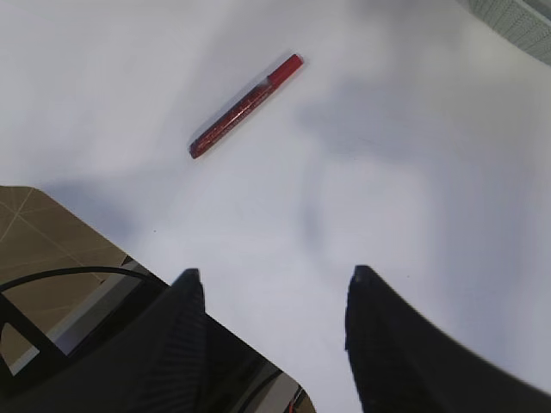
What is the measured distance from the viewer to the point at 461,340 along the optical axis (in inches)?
13.74

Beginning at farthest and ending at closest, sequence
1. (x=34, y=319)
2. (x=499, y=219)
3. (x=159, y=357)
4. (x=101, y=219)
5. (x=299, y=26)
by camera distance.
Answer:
(x=34, y=319), (x=101, y=219), (x=299, y=26), (x=499, y=219), (x=159, y=357)

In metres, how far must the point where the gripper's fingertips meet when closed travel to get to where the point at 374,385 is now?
0.039

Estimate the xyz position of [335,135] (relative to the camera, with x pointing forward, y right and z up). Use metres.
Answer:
(0.371, 0.051, 0.048)

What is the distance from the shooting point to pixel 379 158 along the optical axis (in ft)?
1.193

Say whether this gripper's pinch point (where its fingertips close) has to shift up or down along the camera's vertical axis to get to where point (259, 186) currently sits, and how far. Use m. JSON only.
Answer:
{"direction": "up", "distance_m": 0.029}

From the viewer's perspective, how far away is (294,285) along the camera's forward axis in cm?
37.6

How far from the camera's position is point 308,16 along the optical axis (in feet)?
1.236

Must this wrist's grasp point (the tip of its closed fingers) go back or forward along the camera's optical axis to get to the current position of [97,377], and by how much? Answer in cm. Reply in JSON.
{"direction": "back", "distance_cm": 5.2}

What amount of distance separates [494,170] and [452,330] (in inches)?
5.34

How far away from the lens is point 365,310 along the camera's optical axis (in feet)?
0.326

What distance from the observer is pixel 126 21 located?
410 mm

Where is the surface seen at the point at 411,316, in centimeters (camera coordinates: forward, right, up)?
(9.0, 2.8, -2.7)

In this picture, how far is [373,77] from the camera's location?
366 mm

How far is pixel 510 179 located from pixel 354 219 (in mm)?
129

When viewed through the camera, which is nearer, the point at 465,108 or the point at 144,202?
the point at 465,108

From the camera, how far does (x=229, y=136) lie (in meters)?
0.388

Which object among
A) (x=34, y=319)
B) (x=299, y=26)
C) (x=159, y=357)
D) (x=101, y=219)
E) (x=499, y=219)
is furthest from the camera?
(x=34, y=319)

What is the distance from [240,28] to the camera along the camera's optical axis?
0.387 m

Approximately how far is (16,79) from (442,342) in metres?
0.482

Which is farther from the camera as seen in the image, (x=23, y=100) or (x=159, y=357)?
(x=23, y=100)

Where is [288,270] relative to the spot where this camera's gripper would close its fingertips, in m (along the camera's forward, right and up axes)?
(0.256, 0.012, -0.046)

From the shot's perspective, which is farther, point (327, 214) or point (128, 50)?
point (128, 50)

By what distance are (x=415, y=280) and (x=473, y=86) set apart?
16.8 centimetres

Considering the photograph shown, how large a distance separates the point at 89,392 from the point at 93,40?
0.422m

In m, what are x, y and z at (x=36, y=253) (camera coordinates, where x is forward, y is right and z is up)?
(1.290, -0.728, -0.190)

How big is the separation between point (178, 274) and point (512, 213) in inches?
11.56
